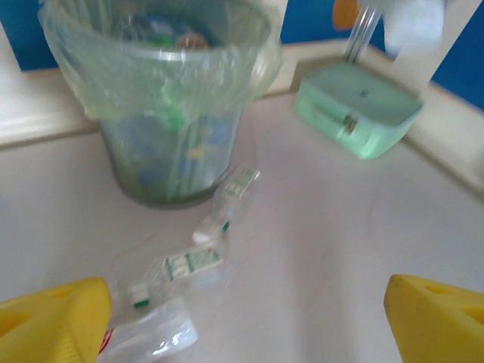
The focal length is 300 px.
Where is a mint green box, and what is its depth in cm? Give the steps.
Pixel: (358, 109)
Edge pixels: (308, 74), (402, 136)
Apparent size = sqrt((402 - 308)**2 + (136 - 74)**2) = 113 px
Actual size ~ 26.6 cm
Depth = focal length * actual size / apparent size = 300 * 26.6 / 113 = 70.6 cm
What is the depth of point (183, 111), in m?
0.355
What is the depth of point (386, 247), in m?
0.517
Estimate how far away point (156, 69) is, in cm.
30.6
